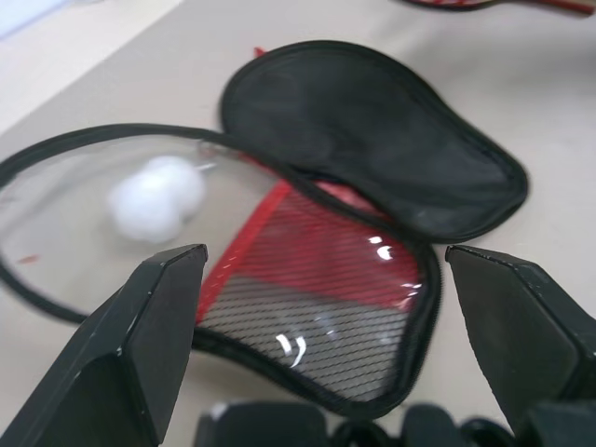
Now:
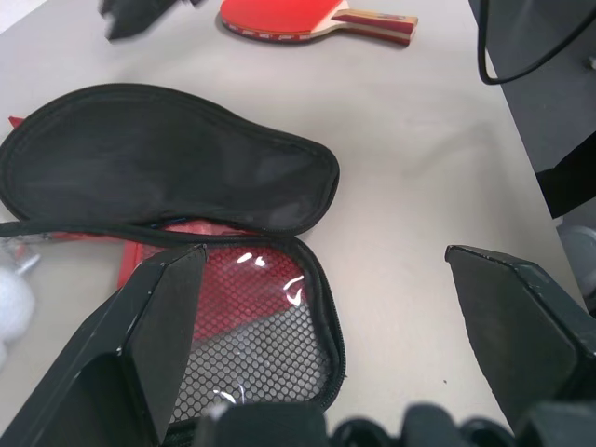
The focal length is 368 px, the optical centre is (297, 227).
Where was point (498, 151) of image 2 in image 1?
out of view
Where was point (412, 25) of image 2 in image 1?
out of view
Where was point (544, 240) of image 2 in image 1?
out of view
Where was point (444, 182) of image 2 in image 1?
out of view
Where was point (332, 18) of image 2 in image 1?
out of view
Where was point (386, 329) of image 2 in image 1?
hidden
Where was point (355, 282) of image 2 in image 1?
hidden
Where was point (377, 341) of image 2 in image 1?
hidden
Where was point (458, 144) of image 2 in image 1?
out of view
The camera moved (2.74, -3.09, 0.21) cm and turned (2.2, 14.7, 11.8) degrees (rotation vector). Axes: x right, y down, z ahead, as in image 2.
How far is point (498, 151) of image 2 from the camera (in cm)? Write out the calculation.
Match in image 1: out of view, so can't triangulate
Estimated depth: about 31.7 cm
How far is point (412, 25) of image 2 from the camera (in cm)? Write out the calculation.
Match in image 1: out of view, so can't triangulate
Estimated depth: about 41.3 cm
